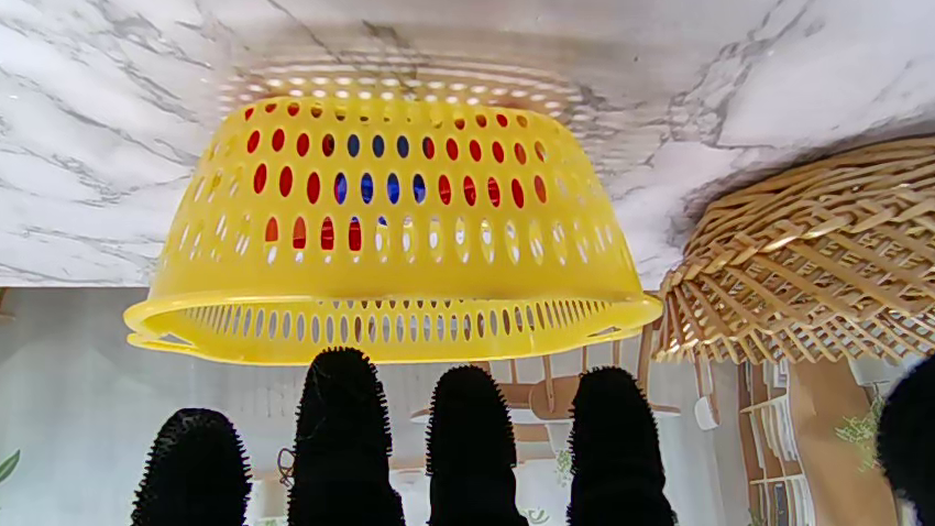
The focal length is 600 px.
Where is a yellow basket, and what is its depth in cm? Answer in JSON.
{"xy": [397, 231], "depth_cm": 15.5}
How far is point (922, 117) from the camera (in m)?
0.216
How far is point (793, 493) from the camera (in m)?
0.944
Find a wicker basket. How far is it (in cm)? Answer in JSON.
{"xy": [847, 264], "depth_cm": 22.5}
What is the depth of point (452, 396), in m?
0.122
